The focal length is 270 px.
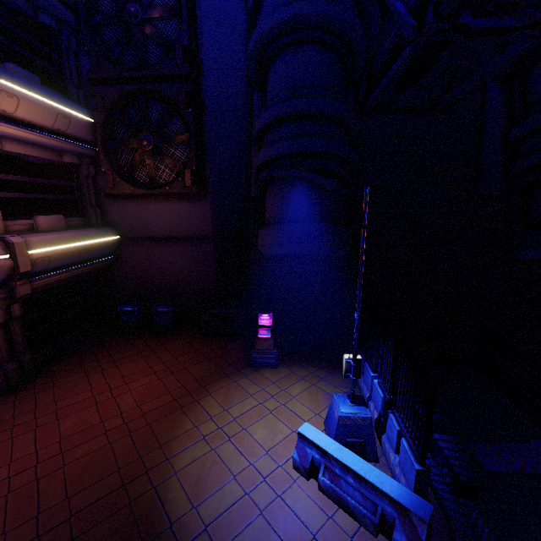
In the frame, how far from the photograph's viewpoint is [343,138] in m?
7.04

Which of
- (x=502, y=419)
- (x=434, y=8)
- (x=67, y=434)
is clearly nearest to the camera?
(x=434, y=8)

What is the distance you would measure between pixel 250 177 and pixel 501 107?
26.2 feet

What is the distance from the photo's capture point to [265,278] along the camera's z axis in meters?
9.88

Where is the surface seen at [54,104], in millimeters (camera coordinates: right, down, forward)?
(-7236, -5565, 9062)

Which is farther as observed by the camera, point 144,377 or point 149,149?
point 149,149

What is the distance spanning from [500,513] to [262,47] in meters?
11.6

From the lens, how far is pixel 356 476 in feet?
15.8

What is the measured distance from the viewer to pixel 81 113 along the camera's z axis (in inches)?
401

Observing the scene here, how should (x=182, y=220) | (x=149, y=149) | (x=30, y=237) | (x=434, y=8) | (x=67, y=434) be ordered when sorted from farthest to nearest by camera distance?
(x=182, y=220) → (x=149, y=149) → (x=30, y=237) → (x=67, y=434) → (x=434, y=8)

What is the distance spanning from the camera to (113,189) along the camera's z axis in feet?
36.6

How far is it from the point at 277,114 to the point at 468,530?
29.9 ft

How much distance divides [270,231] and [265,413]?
4906mm

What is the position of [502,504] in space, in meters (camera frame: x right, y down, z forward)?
(4.43, 4.46, 5.16)

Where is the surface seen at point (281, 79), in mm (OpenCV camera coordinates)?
(299, -5016, 7086)

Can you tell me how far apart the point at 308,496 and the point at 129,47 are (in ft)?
49.6

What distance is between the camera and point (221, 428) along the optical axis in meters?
6.86

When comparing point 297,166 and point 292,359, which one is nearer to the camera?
point 297,166

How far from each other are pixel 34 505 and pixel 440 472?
8018 millimetres

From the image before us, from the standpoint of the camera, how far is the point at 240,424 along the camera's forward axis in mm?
6965

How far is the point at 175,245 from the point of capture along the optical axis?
12.5m

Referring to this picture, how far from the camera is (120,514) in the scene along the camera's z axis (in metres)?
4.95

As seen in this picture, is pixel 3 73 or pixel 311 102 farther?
pixel 3 73
